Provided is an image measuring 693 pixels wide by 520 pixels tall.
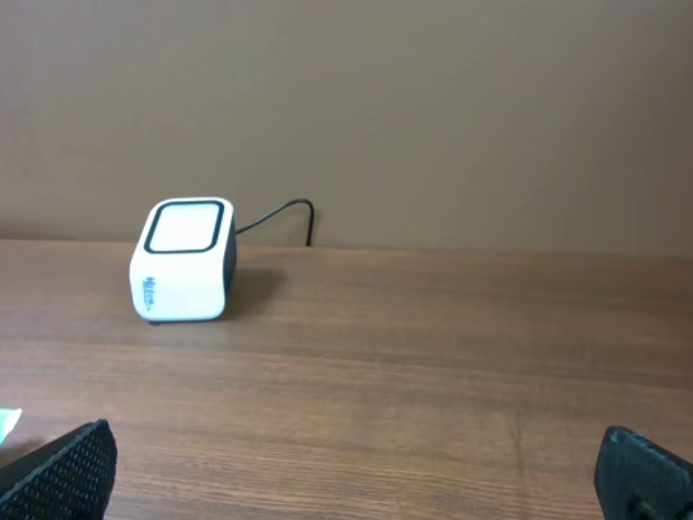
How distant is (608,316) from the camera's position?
0.476 meters

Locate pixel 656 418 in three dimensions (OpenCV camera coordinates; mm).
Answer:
(223, 114, 352)

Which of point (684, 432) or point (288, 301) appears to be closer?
point (684, 432)

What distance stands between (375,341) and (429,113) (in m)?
0.268

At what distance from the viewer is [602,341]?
44.2 centimetres

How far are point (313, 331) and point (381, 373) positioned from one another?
8.7 cm

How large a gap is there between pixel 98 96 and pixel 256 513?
522 mm

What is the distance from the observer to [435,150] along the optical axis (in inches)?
22.66

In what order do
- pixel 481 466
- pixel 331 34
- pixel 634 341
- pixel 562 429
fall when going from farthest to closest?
1. pixel 331 34
2. pixel 634 341
3. pixel 562 429
4. pixel 481 466

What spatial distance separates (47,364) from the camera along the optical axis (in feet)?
1.421

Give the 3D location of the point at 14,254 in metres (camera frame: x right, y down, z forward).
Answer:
(-0.430, -0.007, 0.653)

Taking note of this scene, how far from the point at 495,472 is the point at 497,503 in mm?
23

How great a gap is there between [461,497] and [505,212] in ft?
1.242

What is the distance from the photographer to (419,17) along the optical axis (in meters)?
0.518

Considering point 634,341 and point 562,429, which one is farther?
point 634,341

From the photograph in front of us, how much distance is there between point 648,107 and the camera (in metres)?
0.524

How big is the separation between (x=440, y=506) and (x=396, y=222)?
380mm

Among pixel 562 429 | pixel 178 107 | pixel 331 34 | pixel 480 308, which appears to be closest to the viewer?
pixel 562 429

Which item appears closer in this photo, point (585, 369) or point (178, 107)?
point (585, 369)

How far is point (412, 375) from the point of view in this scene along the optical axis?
15.99 inches

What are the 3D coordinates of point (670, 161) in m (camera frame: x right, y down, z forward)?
(0.359, -0.109, 0.546)

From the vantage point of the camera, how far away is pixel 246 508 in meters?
0.297

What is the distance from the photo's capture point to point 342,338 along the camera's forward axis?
1.504 ft
